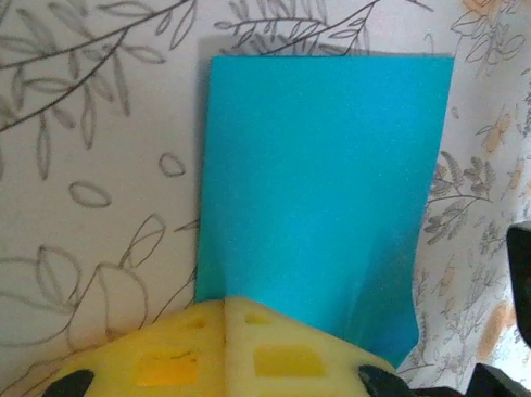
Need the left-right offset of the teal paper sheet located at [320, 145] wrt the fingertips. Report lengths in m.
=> 0.022 m right
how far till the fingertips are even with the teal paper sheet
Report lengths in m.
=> 0.022 m
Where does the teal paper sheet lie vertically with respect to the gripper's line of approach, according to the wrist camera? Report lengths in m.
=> 0.033 m up
